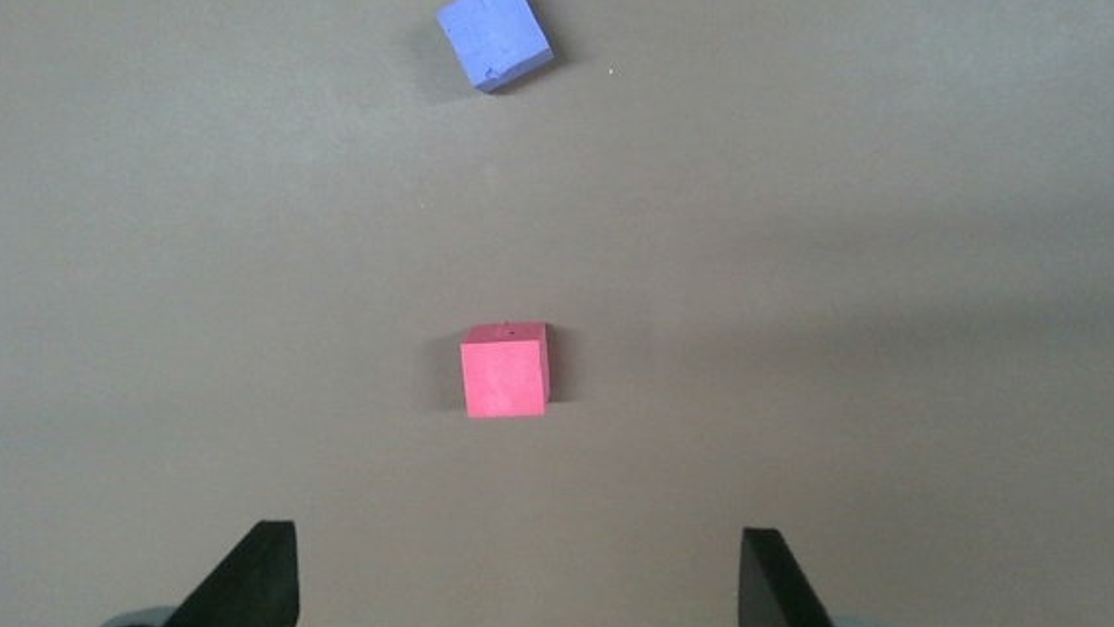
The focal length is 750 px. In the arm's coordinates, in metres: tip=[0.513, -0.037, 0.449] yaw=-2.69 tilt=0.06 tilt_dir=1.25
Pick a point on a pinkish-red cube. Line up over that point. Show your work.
Pinkish-red cube: at (503, 354)
Going straight down, the gripper lands at: (578, 288)
Offset right in the picture ~ -0.056 m
Offset up in the picture ~ -0.042 m
Picture right, in the arm's axes = (cos(yaw), sin(yaw)) = (cos(-2.69), sin(-2.69)) = (-0.900, -0.436)
Picture up, in the arm's axes = (-sin(yaw), cos(yaw)) = (0.436, -0.900)
Move = offset right * picture right + offset up * picture up = -0.056 * (-0.900, -0.436) + (-0.042) * (0.436, -0.900) = (0.032, 0.062) m
Goal = tip + move = (0.513, -0.037) + (0.032, 0.062) = (0.545, 0.025) m
Distance to move = sqrt(0.032**2 + 0.062**2) = 0.070 m
Lined up before the move (within 0.02 m)? 0.070 >= 0.02, so no
